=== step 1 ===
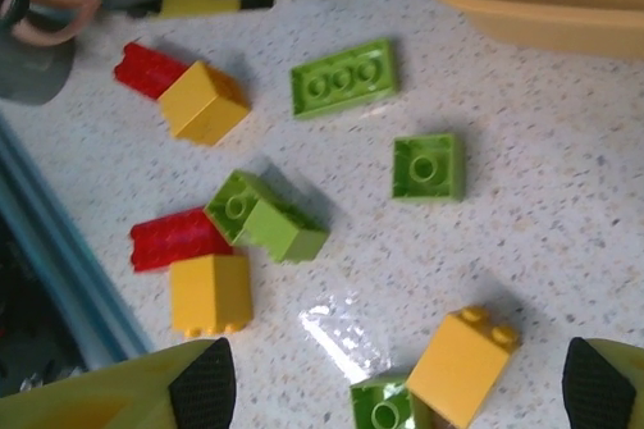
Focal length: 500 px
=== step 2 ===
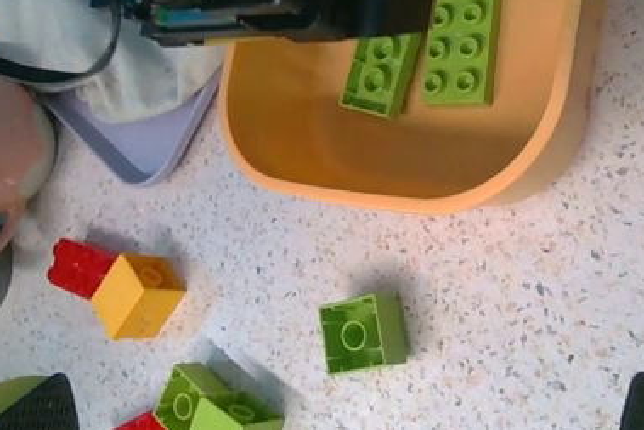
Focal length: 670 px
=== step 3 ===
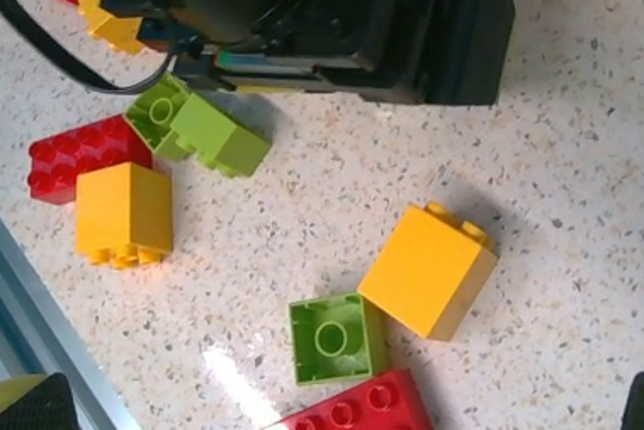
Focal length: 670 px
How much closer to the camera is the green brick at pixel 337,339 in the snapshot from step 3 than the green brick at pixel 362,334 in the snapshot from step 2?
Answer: 47 mm.
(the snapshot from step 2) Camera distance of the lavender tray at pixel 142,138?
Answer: About 438 mm.
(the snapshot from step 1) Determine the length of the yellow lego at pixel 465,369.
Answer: About 48 mm.
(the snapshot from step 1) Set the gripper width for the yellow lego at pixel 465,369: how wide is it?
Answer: About 32 mm.
